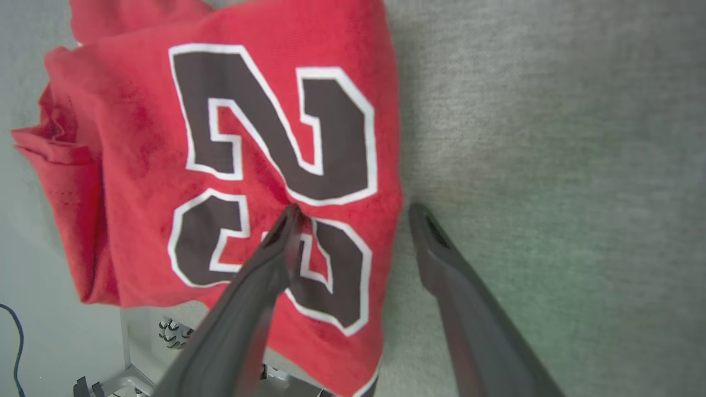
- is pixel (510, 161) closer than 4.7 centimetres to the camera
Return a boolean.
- False
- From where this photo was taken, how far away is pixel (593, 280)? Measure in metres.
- 0.081 metres.
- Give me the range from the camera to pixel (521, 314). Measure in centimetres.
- 9.2 centimetres.
